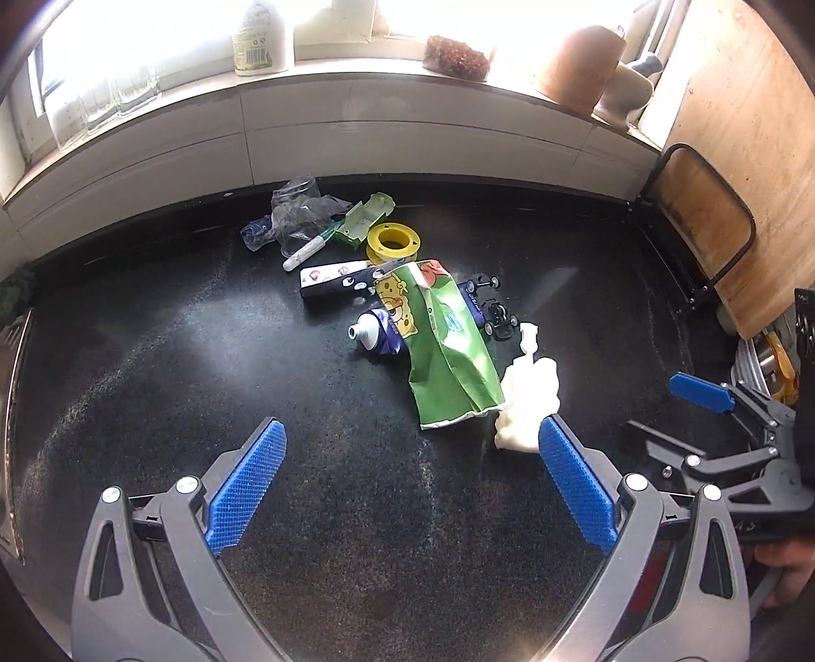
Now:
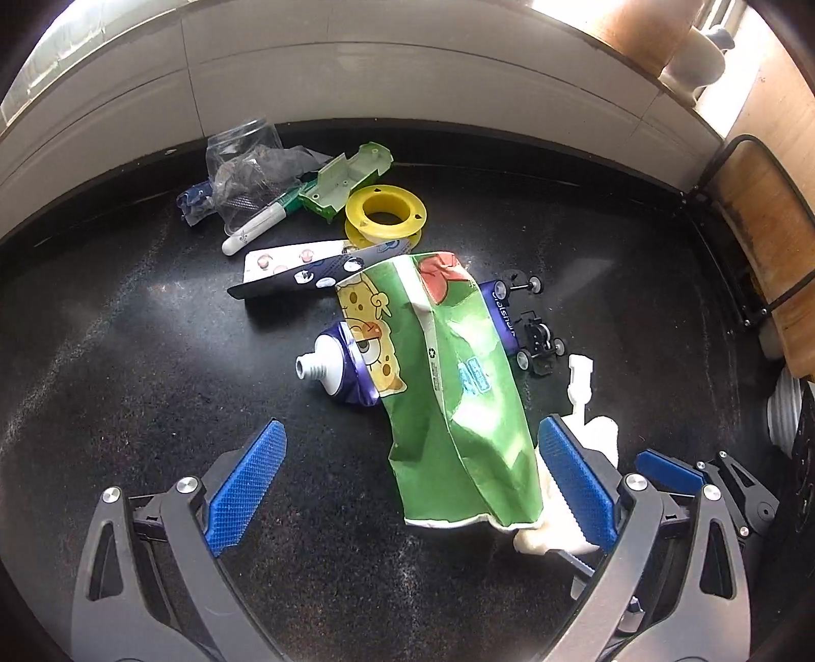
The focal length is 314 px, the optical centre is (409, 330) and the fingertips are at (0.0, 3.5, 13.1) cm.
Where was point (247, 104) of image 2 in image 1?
[289, 163]
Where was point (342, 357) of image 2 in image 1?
[377, 325]
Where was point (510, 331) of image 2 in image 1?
[479, 312]
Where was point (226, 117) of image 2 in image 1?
[273, 172]
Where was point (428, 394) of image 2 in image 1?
[429, 334]
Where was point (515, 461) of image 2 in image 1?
[481, 367]
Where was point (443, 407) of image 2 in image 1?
[438, 338]
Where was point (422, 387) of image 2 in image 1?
[426, 330]
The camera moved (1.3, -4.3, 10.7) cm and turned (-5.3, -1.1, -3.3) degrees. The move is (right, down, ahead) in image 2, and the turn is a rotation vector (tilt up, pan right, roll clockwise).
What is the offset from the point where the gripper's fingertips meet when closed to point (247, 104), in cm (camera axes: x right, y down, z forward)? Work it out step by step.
Same point in image 1: (289, 163)
Lens distortion: too large to triangulate
Estimated depth ≈ 18.1 cm
Right of the camera ≈ -13.2 cm
Down from the camera ≈ -18.4 cm
Offset = (right, down, depth) - fingertips = (-13.2, -18.4, 18.1) - (0.0, 3.5, 13.1) = (-13.2, -21.9, 5.0) cm
If I closed now, would that point be between the fingertips? no
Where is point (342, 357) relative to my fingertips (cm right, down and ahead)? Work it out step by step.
Same point in image 1: (377, 325)
Lens distortion: small
With the camera's turn undone = (377, 325) rotated by (5.3, 1.1, 3.3) degrees = (384, 294)
Parallax in y = 294 - 357 = -63 px
Pixels from centre = 294 - 330 = -36 px
Depth = (focal length × move down - pixels from centre × move ahead) / parallax = (314 × (-4.3) - (-36) × 10.7) / (-63) = (-1350.2 - (-385.2)) / (-63) = -965 / (-63) = 15.3 cm
Right of the camera = (x - centre x) × depth / focal length = (342 - 409) × 15.3 / 314 = -3.3 cm
Down from the camera = (y - centre y) × depth / focal length = (357 - 330) × 15.3 / 314 = 1.3 cm
Offset = (right, down, depth) - fingertips = (-3.3, 1.3, 15.3) - (0.0, 3.5, 13.1) = (-3.3, -2.2, 2.2) cm
If I closed now, would that point be between the fingertips? no
